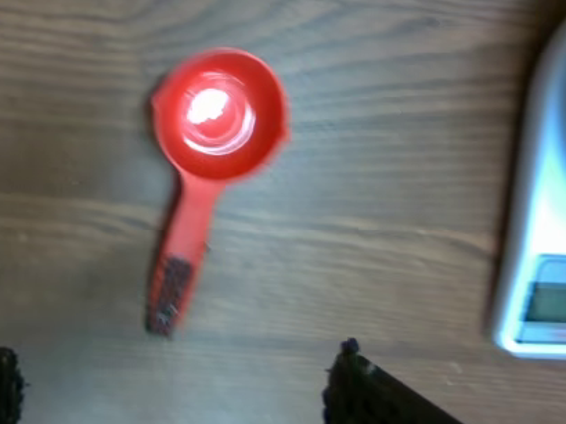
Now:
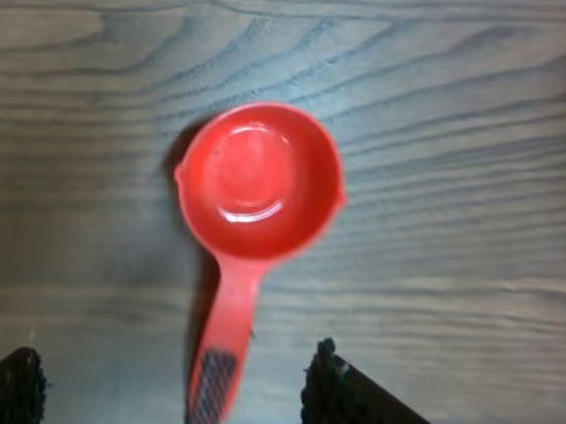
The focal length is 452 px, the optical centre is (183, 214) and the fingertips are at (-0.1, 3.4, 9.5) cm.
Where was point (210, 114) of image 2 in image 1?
[186, 60]
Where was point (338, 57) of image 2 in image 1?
[295, 28]
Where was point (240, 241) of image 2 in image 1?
[202, 165]
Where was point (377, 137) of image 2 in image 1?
[322, 97]
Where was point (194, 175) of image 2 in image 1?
[169, 106]
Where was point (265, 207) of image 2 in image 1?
[224, 140]
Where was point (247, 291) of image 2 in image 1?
[204, 206]
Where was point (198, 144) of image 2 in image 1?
[174, 80]
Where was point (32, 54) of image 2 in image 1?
out of view
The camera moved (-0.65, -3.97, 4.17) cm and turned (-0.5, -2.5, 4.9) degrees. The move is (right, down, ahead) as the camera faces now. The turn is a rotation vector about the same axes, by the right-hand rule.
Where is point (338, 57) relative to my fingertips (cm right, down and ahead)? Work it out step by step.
Same point in image 1: (295, 28)
Lens distortion: small
With the camera's turn undone = (295, 28) rotated by (0.5, 2.5, -4.9) degrees = (300, 11)
Shift in y = 11 - 57 = -46 px
Pixels from centre = 11 - 214 = -203 px
Depth = (focal length · move down - pixels from centre · move ahead) / shift = (452 · (-3.97) - (-203) · 4.17) / (-46) = (-1794.44 - (-846.51)) / (-46) = -947.93 / (-46) = 20.6 cm
Right of the camera = (x - centre x) · depth / focal length = (338 - 183) · 20.6 / 452 = 7.1 cm
Down from the camera = (y - centre y) · depth / focal length = (57 - 214) · 20.6 / 452 = -7.2 cm
From the fingertips = (right, down, depth) - fingertips = (7.1, -7.2, 20.6) - (-0.1, 3.4, 9.5) = (7.2, -10.6, 11.1) cm
Between the fingers? no
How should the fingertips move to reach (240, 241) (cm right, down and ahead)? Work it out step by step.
Same point in image 1: (202, 165)
Lens distortion: small
With the camera's turn undone = (202, 165) rotated by (0.5, 2.5, -4.9) degrees = (217, 159)
Shift in y = 159 - 241 = -82 px
Pixels from centre = 159 - 214 = -55 px
Depth = (focal length · move down - pixels from centre · move ahead) / shift = (452 · (-3.97) - (-55) · 4.17) / (-82) = (-1794.44 - (-229.35)) / (-82) = -1565.09 / (-82) = 19.1 cm
Right of the camera = (x - centre x) · depth / focal length = (240 - 183) · 19.1 / 452 = 2.4 cm
Down from the camera = (y - centre y) · depth / focal length = (241 - 214) · 19.1 / 452 = 1.1 cm
From the fingertips = (right, down, depth) - fingertips = (2.4, 1.1, 19.1) - (-0.1, 3.4, 9.5) = (2.5, -2.3, 9.6) cm
Between the fingers? no
